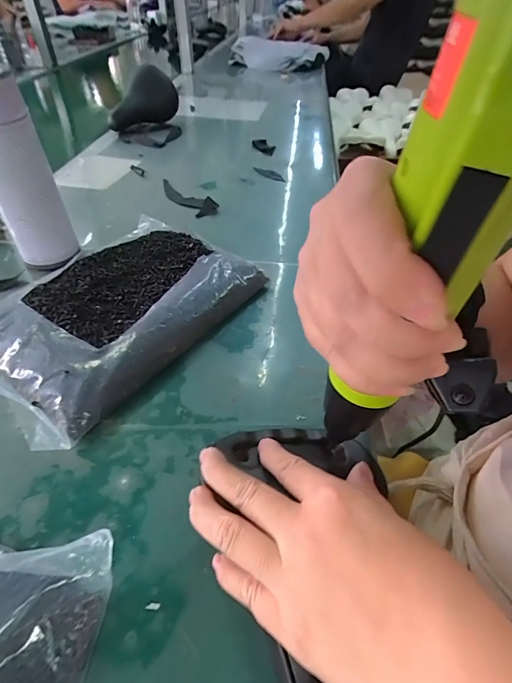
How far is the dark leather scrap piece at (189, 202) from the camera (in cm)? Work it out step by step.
Edge pixels: (164, 190), (218, 212)
Physical size ≈ 10.1 cm
Size in the image = sqrt((218 - 164)^2 + (212 - 190)^2) = 58 px
Focal length ≈ 380 px
Distance from the camera = focal length * physical size / size in the image = 380 * 10.1 / 58 = 66.2 cm
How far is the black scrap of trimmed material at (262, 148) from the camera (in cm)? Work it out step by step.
Edge pixels: (252, 140), (274, 151)
Physical size ≈ 5.5 cm
Size in the image = sqrt((274 - 252)^2 + (151 - 140)^2) = 25 px
Distance from the camera = focal length * physical size / size in the image = 380 * 5.5 / 25 = 83.6 cm
